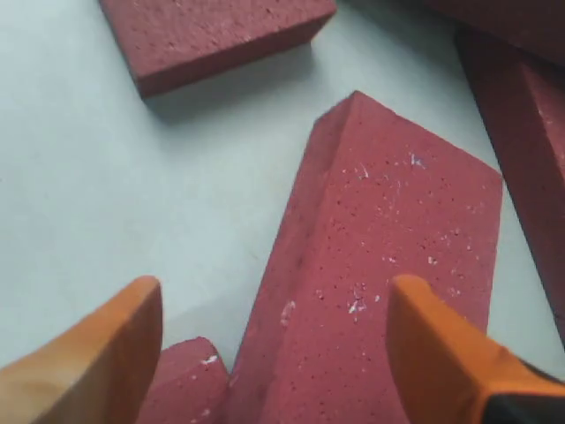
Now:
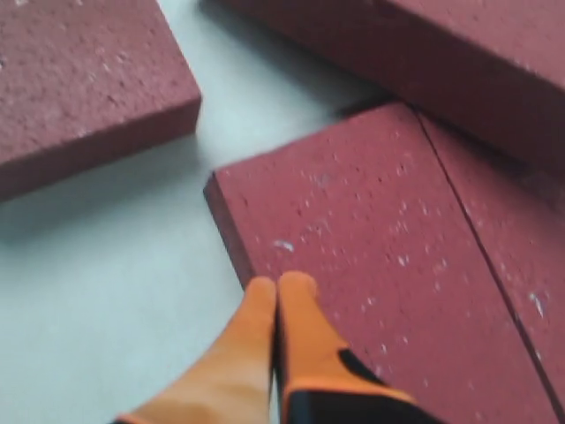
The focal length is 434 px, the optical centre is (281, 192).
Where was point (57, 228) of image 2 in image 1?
[210, 116]
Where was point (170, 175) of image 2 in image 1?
[291, 78]
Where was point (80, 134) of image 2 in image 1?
[246, 39]
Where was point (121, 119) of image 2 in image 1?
[276, 28]
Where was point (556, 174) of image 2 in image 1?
out of view
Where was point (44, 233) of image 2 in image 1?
[200, 120]
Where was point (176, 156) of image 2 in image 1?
[295, 62]
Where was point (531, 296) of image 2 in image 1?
out of view
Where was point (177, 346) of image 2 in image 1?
hidden
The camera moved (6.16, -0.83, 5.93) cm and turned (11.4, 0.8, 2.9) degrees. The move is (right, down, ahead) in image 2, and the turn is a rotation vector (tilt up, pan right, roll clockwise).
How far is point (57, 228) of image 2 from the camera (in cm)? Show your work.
In image 1: (210, 116)
Lens distortion: small
With the camera's turn undone = (210, 116) rotated by (-11.4, -0.8, -2.9) degrees = (203, 207)
Disparity in x = 203 − 57 = 146 px
Pixels from centre = 203 − 281 = -78 px
Depth = (focal length × move right − pixels from centre × move ahead) / disparity = (434 × 6.16 − (-78) × 5.93) / 146 = (2673.44 − (-462.54)) / 146 = 3135.98 / 146 = 21.5 cm
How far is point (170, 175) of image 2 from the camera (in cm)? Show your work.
In image 1: (291, 78)
Lens distortion: small
With the camera's turn undone = (291, 78) rotated by (-11.4, -0.8, -2.9) degrees = (281, 167)
Disparity in x = 281 − 170 = 111 px
Pixels from centre = 281 − 281 = 0 px
Depth = (focal length × move right − pixels from centre × move ahead) / disparity = (434 × 6.16 − 0 × 5.93) / 111 = (2673.44 − 0) / 111 = 2673.44 / 111 = 24.1 cm
